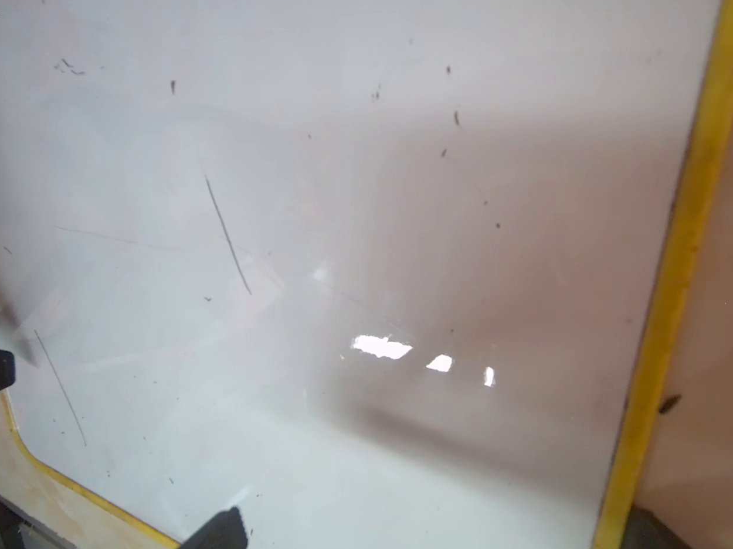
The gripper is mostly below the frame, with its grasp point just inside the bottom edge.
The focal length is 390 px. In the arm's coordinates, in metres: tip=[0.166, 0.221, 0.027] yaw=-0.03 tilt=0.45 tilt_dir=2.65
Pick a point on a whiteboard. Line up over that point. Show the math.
Whiteboard: pixel (318, 246)
Where the gripper would land: (456, 482)
Gap right in the image ≈ -0.042 m
Gap up in the image ≈ 0.062 m
Image right, in the arm's axes = (cos(yaw), sin(yaw)) = (cos(-0.03), sin(-0.03)) = (1.000, -0.030)
Image up, in the arm's axes = (-sin(yaw), cos(yaw)) = (0.030, 1.000)
Move = gap right × image right + gap up × image up = -0.042 × (1.000, -0.030) + 0.062 × (0.030, 1.000) = (-0.040, 0.063) m
New position = tip + move = (0.166, 0.221) + (-0.040, 0.063) = (0.126, 0.284) m
Distance to move = √((-0.040)² + 0.063²) = 0.075 m
Lined up to begin with (within 0.02 m)? 0.075 ≥ 0.02, so no
